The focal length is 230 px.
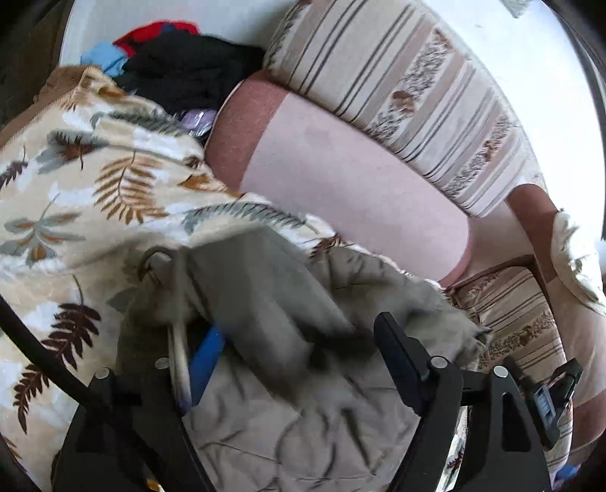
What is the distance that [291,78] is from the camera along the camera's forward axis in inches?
13.25

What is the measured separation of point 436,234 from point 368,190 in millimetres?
240

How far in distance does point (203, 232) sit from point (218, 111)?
273 millimetres

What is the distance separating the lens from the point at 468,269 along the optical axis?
650mm

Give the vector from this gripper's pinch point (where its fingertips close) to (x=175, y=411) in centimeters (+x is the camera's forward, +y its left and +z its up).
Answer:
(-8.4, 3.5, -0.9)

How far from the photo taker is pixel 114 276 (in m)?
0.23

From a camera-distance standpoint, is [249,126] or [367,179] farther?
[367,179]

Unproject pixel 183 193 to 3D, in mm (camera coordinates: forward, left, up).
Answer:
(345, 197, 101)

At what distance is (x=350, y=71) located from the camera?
317 millimetres

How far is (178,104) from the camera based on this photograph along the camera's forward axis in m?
0.36

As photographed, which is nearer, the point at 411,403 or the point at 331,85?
the point at 411,403

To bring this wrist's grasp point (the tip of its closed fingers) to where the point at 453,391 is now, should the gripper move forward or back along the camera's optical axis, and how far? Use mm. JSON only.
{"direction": "back", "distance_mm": 79}

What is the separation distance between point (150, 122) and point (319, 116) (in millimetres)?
326

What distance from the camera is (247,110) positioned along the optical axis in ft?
1.20

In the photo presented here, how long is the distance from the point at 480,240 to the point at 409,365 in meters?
0.83

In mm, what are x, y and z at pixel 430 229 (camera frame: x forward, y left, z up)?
(521, -322, 62)

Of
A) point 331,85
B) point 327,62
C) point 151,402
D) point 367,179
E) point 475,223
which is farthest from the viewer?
point 475,223

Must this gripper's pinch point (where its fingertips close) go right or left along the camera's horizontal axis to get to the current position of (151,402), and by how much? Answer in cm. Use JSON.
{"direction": "left", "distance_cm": 4.3}

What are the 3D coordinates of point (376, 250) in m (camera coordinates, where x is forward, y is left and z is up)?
(0.546, -0.180, 0.007)

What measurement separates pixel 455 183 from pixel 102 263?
73.8cm

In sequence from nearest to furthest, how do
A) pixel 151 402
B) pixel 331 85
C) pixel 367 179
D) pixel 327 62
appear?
1. pixel 151 402
2. pixel 327 62
3. pixel 331 85
4. pixel 367 179

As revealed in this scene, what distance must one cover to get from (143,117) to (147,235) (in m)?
0.26

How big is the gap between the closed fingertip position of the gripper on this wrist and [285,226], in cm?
31.7

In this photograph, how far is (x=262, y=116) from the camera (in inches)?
14.50

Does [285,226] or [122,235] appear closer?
[122,235]

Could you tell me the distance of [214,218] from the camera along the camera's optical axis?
13.32 inches

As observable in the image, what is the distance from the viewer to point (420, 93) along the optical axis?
1.112 feet
